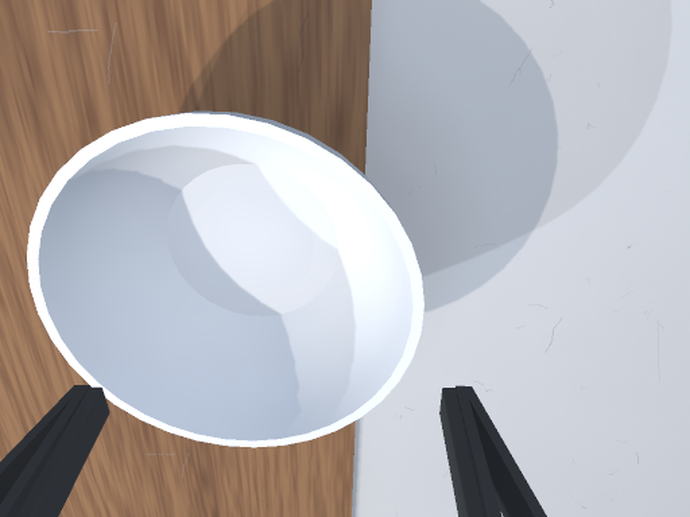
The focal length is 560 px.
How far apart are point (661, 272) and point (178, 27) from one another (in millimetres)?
172

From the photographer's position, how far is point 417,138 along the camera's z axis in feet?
0.563

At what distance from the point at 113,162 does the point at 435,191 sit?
0.096m

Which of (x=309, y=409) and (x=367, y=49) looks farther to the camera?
(x=309, y=409)

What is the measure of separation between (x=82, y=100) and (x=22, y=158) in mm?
31

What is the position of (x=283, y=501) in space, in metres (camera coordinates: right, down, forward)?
(-0.028, 0.112, 0.257)

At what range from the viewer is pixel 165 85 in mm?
166

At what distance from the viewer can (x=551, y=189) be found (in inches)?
6.99

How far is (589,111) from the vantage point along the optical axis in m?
0.165

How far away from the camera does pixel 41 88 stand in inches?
6.61

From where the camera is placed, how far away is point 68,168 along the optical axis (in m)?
0.136

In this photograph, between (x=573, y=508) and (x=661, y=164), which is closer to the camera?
(x=661, y=164)

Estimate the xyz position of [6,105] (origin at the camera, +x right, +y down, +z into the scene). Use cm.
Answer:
(-10.4, -4.7, 17.1)

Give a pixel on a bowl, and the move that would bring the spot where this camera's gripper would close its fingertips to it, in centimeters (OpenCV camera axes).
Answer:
[225,279], offset (-2.9, -1.6, 10.0)

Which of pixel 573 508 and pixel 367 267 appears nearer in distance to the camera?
pixel 367 267

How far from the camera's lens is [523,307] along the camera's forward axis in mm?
200

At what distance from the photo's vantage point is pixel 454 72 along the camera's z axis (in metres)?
0.161

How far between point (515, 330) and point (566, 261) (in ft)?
0.106
